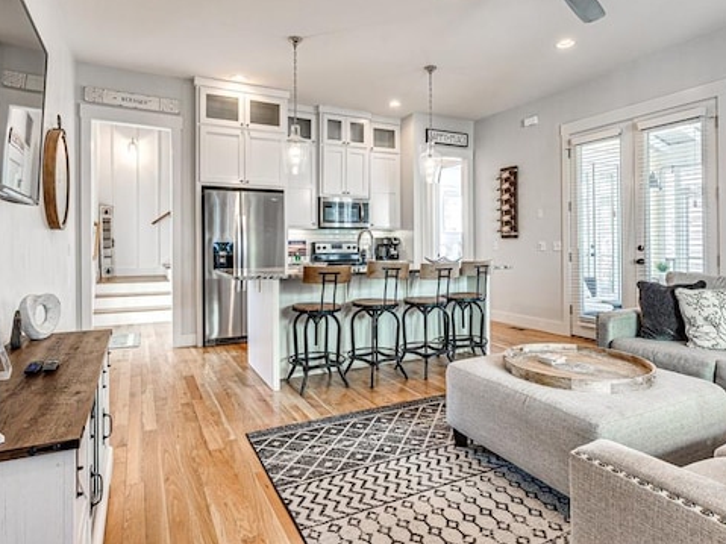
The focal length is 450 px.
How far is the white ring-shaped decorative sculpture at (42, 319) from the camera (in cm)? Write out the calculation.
Endpoints: (39, 293), (39, 340)
Physical size ≈ 22.2 cm
Apparent size = 340 - 293 = 47 px
Distance from the camera = focal length × physical size / apparent size = 450 × 22.2 / 47 = 212.6 cm
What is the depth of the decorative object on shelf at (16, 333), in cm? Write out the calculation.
Endpoints: (19, 310), (13, 351)
Physical size ≈ 18.1 cm
Apparent size = √((19 - 13)² + (351 - 310)²) = 41 px
Distance from the camera = focal length × physical size / apparent size = 450 × 18.1 / 41 = 198.7 cm
